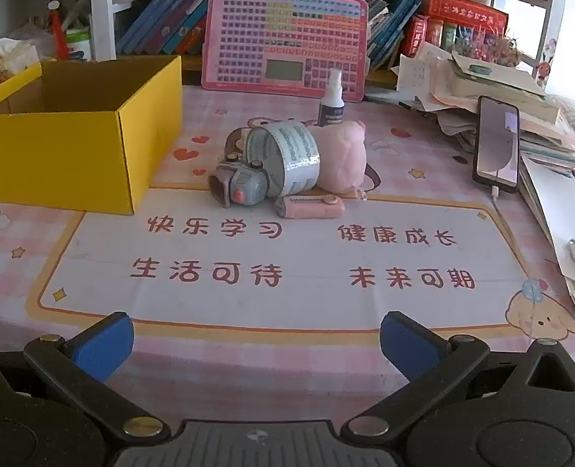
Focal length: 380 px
Estimate the distance that separates the spot at [392, 373] and the spot at [217, 358]. (in centimeters) Answer: About 13.3cm.
Tell me the distance between the camera and the spot at [103, 21]. (in centimeters) Answer: About 61.6cm.
I'd like the distance from the camera to the spot at [5, 117]. (in centimeters) Answer: About 29.7cm.
Between the spot at [103, 21] and the spot at [1, 85], what's the distance? (in centimeters) Answer: About 32.9cm.
At what distance from the camera does the spot at [1, 85] appear? (in centimeters) Answer: About 37.9cm.
How far from the camera would you say the spot at [104, 444] is? (in centimeters) Answer: About 4.8cm.
How far from the spot at [5, 117] is the spot at [275, 150]? (in centimeters) Answer: About 28.6cm.
Need depth of the spot at [275, 150] from the camera. (in centimeters) Answer: About 38.3cm.
